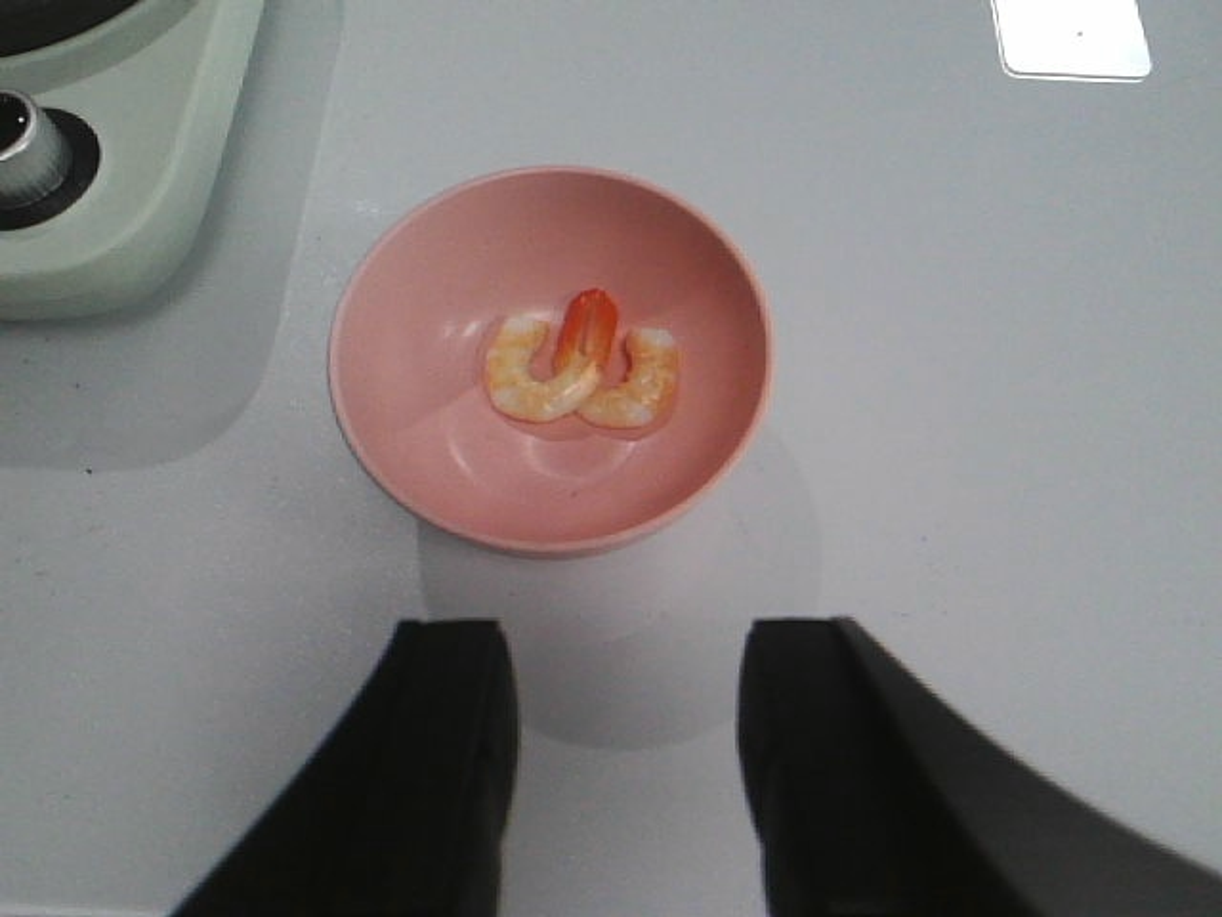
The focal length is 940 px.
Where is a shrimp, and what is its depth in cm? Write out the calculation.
Pixel: (631, 405)
Endpoints: (609, 427), (671, 335)
Size in pixels = √((671 - 609)² + (427 - 335)²) = 111 px
Real size ≈ 4.0 cm
Depth = focal length × real size / size in pixels = 940 × 4.0 / 111 = 33.9 cm
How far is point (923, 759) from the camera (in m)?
0.08
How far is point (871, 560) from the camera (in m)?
0.32
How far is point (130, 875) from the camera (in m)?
0.28
